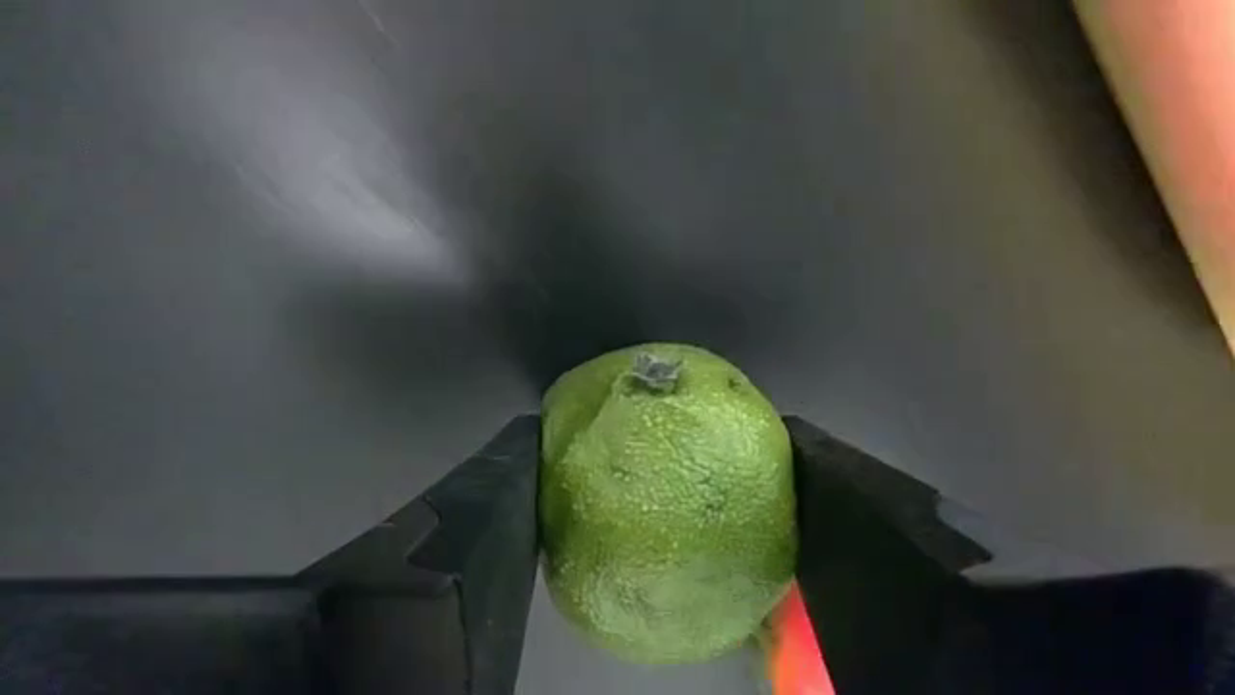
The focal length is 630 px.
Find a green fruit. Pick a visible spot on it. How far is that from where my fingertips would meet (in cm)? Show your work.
Where the fingertips would meet: at (674, 449), depth ≈ 10.9 cm
Green fruit: at (666, 466), depth ≈ 8.4 cm
Forward = object depth − fingertip depth = 8.4 − 10.9 = -2.5 cm
Right of the fingertips ≈ -0.3 cm
Down from the fingertips ≈ -0.2 cm
Total distance = √(forward² + right² + down²) = √((-2.5)² + (-0.3)² + (-0.2)²) = 2.5 cm
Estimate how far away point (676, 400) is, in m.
0.088
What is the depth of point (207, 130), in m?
0.128
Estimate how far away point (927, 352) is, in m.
0.150
